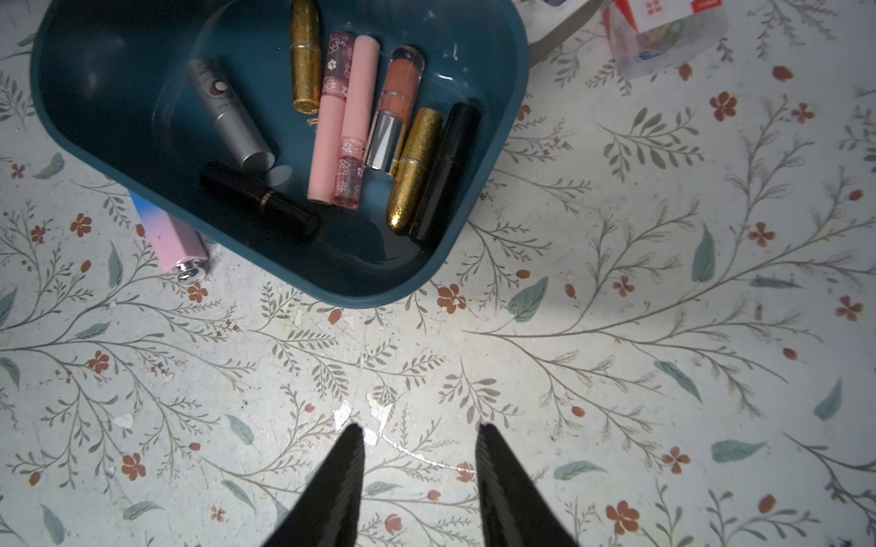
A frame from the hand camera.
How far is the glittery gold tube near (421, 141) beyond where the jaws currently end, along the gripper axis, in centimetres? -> 14.4 cm
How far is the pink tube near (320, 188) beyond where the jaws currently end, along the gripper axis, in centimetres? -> 13.6 cm
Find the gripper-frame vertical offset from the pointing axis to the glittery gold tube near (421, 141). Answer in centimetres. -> up by 6.8 cm
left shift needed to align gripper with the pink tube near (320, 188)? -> yes
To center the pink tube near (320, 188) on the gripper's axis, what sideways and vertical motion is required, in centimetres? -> left by 6.9 cm, up by 4.2 cm
